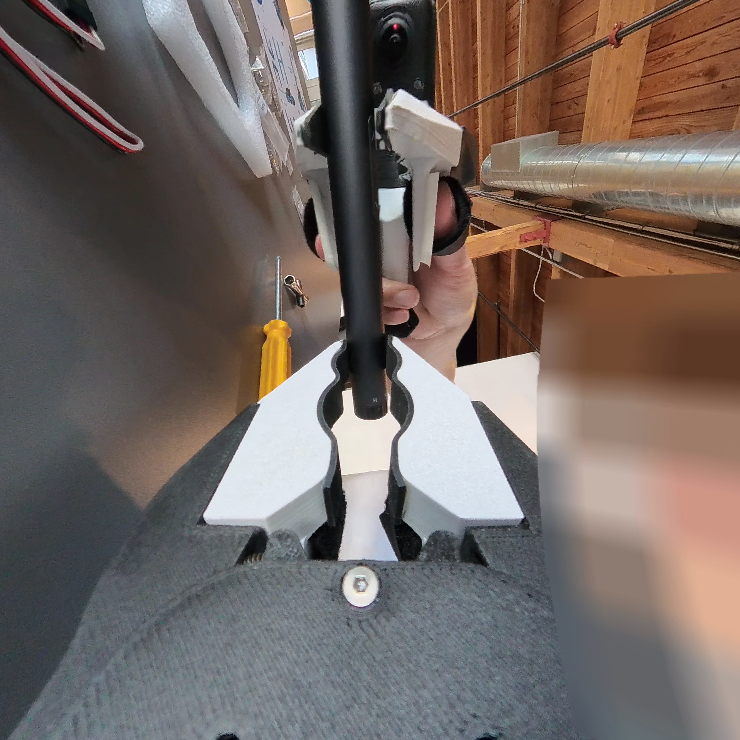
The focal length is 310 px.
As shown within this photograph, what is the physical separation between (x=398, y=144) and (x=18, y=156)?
101mm

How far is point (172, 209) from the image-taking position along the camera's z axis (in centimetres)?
13.4

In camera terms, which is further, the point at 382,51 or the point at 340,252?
the point at 382,51

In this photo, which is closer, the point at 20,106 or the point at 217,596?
the point at 217,596

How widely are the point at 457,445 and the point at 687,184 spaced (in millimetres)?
2183

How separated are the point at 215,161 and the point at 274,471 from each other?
19.7cm

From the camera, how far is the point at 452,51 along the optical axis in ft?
15.318

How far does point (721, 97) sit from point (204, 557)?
318.1cm

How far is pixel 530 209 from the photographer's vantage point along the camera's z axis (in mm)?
3307

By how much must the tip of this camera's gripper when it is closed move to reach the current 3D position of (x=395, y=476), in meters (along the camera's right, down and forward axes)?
(0.006, 0.039, -0.082)

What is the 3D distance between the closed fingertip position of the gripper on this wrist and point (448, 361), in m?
0.150

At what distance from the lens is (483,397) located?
3195mm

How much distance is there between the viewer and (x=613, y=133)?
2441mm

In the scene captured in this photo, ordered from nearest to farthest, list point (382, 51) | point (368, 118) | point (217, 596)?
point (217, 596) → point (368, 118) → point (382, 51)

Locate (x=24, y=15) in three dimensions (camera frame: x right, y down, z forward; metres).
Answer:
(-0.096, -0.098, 0.086)

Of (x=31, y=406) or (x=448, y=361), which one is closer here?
(x=31, y=406)

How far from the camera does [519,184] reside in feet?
9.630

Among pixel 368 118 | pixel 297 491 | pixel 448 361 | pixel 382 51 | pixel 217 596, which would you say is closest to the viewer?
pixel 217 596

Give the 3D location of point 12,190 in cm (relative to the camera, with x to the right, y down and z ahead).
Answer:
(-8.6, -4.3, 7.4)

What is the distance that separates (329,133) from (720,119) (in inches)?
120.67

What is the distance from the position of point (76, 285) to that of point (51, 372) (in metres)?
0.026

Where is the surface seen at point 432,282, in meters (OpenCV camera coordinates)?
(0.041, -0.057, 0.201)

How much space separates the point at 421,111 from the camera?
9.9 centimetres

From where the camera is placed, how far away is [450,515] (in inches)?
2.53

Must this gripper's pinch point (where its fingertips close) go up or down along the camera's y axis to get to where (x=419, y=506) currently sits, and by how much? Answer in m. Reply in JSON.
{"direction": "down", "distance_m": 0.045}

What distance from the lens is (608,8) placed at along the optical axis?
2.096 meters

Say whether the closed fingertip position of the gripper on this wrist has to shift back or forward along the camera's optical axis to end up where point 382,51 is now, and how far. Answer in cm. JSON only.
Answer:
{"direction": "forward", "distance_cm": 2.8}
